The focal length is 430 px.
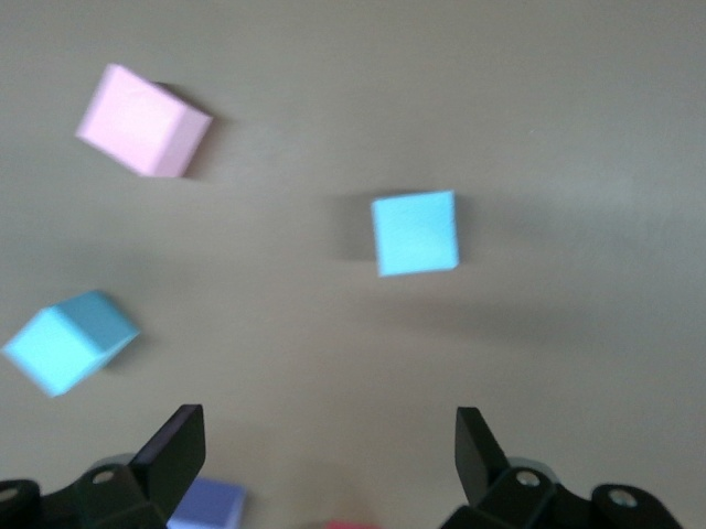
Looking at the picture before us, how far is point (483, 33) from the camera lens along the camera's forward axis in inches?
14.14

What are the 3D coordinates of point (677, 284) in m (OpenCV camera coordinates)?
(0.300, 0.015, 0.395)

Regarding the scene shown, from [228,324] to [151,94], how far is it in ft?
0.697

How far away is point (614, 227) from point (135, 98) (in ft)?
1.374

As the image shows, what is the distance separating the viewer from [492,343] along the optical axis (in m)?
0.412

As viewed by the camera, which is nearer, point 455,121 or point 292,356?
point 455,121

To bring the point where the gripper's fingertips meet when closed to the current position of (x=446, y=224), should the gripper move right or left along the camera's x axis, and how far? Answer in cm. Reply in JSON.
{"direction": "right", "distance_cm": 7.9}

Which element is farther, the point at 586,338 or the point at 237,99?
the point at 586,338

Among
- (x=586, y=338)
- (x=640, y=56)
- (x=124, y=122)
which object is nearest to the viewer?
(x=124, y=122)

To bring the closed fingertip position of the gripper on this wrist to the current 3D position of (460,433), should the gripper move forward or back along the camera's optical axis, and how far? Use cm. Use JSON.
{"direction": "back", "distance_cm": 2.0}

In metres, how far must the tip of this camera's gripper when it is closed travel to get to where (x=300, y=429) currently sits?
0.296

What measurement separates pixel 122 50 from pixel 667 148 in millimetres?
485

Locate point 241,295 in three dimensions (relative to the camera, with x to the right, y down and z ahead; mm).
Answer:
(-111, 26, 411)

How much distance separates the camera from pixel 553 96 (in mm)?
367

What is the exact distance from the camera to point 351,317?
1.352 feet

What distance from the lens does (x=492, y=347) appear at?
0.413m

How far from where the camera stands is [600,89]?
0.364 meters

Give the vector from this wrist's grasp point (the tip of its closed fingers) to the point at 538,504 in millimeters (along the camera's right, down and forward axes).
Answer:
(51, -9, -69)

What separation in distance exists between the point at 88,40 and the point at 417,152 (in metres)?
0.304

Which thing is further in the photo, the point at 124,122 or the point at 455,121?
the point at 455,121

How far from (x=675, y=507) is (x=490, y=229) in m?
0.355

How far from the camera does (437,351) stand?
1.364 feet

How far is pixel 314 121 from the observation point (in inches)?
14.87

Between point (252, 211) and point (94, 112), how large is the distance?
0.467 feet

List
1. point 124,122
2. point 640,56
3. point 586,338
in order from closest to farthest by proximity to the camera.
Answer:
point 124,122 → point 640,56 → point 586,338

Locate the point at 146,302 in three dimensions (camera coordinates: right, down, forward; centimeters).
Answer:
(-20.6, 3.3, 41.6)

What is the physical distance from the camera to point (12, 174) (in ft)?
1.299
